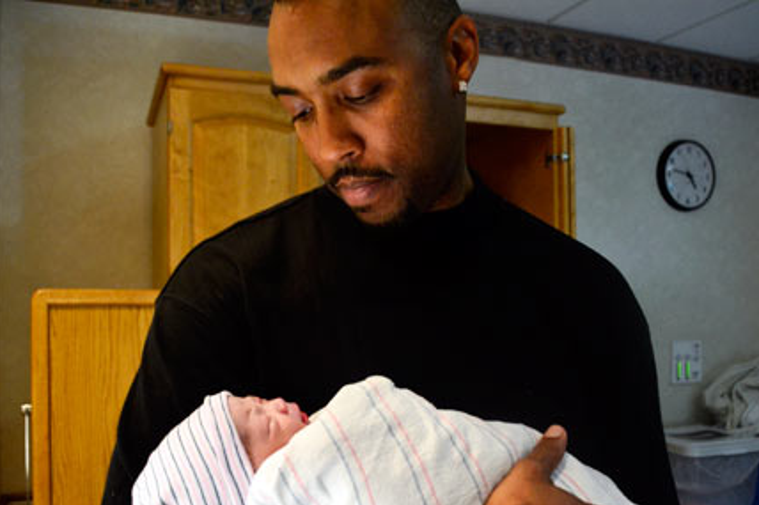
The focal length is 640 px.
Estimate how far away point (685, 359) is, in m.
3.117
